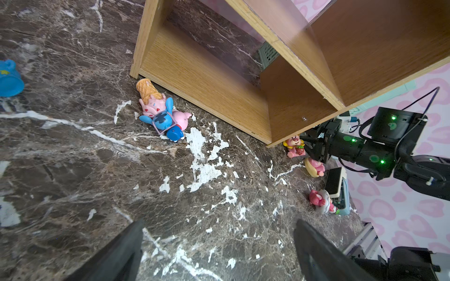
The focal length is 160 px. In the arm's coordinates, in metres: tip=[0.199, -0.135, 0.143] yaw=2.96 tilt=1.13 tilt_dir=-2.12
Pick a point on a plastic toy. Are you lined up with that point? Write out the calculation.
Plastic toy: pixel (294, 143)
Spot straight below the gripper: (151, 234)
Error right in the image ≈ 0.318 m
Error up in the image ≈ 0.203 m
Image right, in the arm's axes = (cos(yaw), sin(yaw)) = (cos(2.96), sin(2.96)) = (-0.984, 0.181)
Image up, in the arm's axes = (-sin(yaw), cos(yaw)) = (-0.181, -0.984)
Move = error right × image right + error up × image up = 0.318 × (-0.984, 0.181) + 0.203 × (-0.181, -0.984) = (-0.350, -0.142) m
New position = tip + move = (0.199, -0.135) + (-0.350, -0.142) = (-0.151, -0.277) m
Length of the move = √((-0.350)² + (-0.142)²) = 0.378 m
Lined up (within 0.02 m)? 0.378 ≥ 0.02, so no
